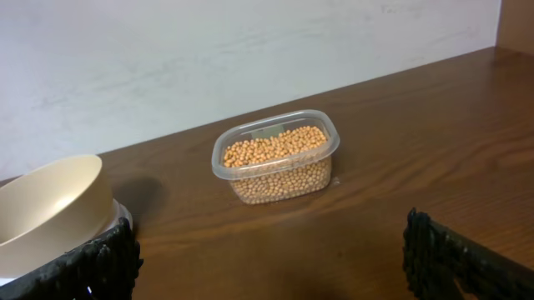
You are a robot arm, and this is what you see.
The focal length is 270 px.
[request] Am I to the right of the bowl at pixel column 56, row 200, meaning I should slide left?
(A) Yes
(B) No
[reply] (A)
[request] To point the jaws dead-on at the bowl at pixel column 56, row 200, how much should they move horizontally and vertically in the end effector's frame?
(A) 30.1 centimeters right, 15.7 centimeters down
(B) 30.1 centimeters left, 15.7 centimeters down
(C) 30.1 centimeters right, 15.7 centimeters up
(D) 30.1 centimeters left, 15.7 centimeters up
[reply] (B)
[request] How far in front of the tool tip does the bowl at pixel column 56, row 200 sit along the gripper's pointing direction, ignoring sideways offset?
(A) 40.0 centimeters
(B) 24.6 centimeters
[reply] (B)
